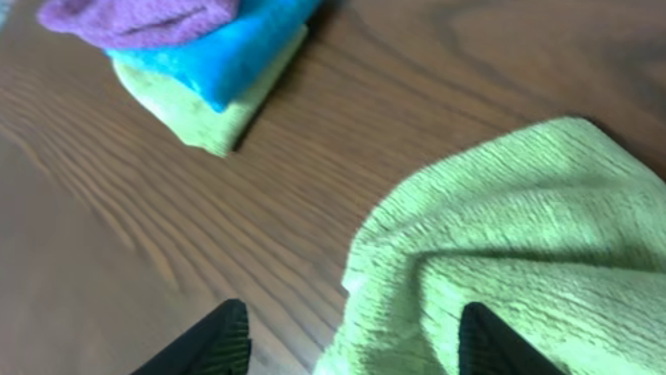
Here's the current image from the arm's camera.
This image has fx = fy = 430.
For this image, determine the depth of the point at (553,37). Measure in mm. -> 232
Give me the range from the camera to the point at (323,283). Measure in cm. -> 26.4
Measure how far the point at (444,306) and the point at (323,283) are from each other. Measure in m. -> 0.094
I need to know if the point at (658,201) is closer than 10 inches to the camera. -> yep
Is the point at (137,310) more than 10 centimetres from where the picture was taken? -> yep
